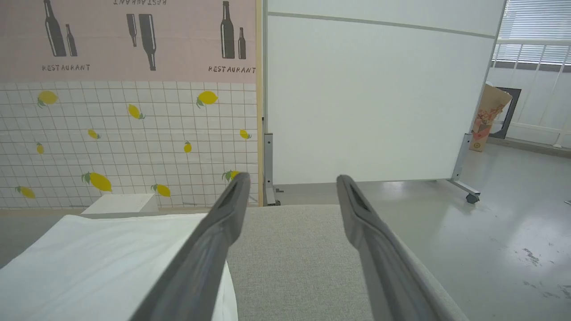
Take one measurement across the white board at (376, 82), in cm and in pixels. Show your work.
Actual size ≈ 79.3 cm
Opposite edges: (370, 180), (381, 25)
Size in the image = √((381 - 370)² + (180 - 25)²) = 155 px
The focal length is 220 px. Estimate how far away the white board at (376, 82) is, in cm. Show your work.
Depth = focal length × actual size / size in the image = 220 × 79.3 / 155 = 112.6 cm
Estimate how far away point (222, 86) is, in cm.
84.1
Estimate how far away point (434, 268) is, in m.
0.81
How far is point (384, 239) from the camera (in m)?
0.07
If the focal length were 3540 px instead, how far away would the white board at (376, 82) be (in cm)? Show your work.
Depth = focal length × actual size / size in the image = 3540 × 79.3 / 155 = 1811.1 cm
